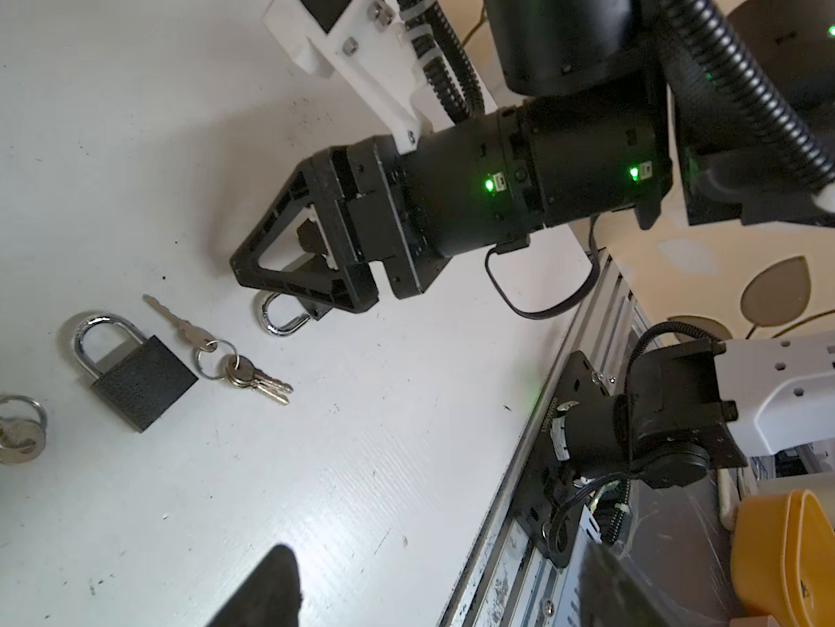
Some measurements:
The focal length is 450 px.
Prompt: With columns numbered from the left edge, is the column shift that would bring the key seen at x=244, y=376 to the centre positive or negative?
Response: positive

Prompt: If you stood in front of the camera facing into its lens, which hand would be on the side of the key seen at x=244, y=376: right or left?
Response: right

